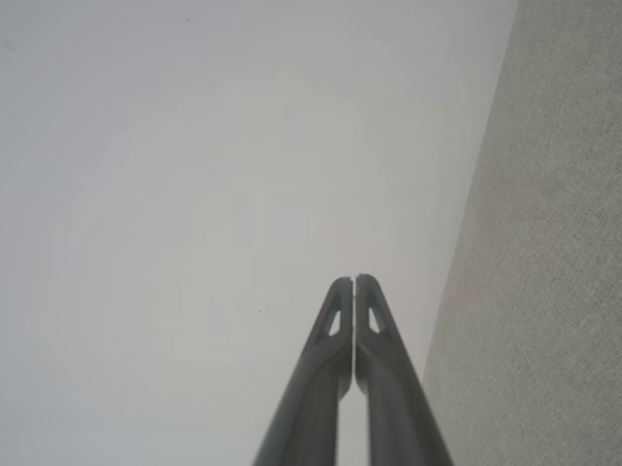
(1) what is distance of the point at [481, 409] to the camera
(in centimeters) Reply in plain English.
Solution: The camera is separated from the point at [481, 409] by 31.4 cm.
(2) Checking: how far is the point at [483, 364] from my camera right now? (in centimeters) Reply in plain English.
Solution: The distance from the camera to the point at [483, 364] is 30.9 cm.
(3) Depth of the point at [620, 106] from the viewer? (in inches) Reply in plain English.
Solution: The distance between the lens and the point at [620, 106] is 6.1 in.
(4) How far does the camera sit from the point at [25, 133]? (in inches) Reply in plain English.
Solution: In camera coordinates, the point at [25, 133] has a depth of 19.1 in.
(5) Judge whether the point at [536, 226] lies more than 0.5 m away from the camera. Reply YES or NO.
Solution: NO
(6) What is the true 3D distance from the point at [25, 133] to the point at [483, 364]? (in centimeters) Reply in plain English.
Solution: The point at [483, 364] lies at a distance from the point at [25, 133] of about 59.7 cm.
